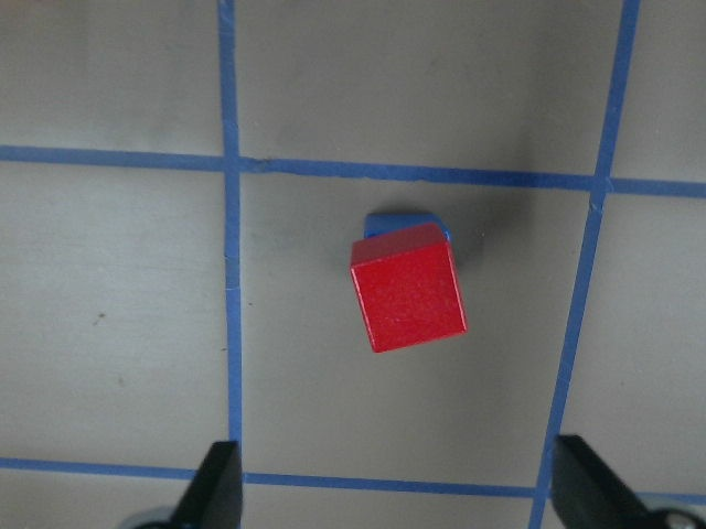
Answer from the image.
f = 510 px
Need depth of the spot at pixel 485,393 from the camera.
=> 37.3 centimeters
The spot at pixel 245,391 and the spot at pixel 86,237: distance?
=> 15.3 centimeters
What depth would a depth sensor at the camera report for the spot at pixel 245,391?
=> 37.4 centimeters
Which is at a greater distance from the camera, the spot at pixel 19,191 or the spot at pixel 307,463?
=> the spot at pixel 307,463
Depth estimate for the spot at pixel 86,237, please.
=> 34.2 centimeters
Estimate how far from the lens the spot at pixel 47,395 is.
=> 37.7 centimeters
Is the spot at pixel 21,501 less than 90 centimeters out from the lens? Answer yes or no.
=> yes
